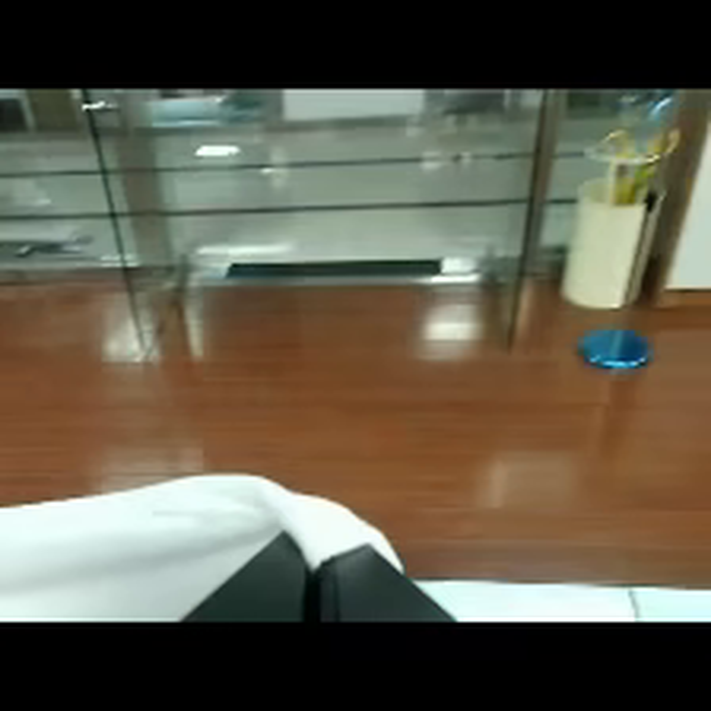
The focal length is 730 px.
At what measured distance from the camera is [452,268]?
134.0 cm

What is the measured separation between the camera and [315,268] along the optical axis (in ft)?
4.481
